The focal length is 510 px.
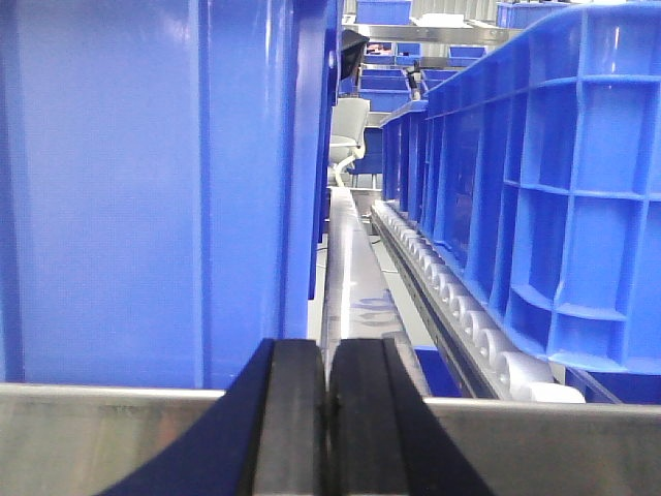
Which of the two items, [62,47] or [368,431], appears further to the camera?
[62,47]

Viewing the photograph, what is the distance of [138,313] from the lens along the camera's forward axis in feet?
0.685

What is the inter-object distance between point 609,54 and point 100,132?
21.3cm

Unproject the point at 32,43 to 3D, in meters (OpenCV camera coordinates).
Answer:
(-0.104, -0.066, 0.186)

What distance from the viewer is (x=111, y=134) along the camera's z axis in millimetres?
191

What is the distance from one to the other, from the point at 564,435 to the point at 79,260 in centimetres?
20.1

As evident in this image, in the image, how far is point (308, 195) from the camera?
0.222 metres

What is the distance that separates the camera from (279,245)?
211mm

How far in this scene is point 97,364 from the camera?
213 millimetres

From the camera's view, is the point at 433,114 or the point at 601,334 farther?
the point at 433,114

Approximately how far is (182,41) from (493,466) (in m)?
0.195

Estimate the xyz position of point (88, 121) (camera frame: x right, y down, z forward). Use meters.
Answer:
(-0.086, -0.039, 0.191)

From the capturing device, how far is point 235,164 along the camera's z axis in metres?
0.199

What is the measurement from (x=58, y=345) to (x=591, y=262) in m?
0.238

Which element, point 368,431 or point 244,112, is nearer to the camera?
point 368,431

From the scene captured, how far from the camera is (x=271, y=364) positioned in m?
0.098

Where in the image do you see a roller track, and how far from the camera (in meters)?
(455, 299), 0.386 meters

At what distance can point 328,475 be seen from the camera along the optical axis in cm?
7.8
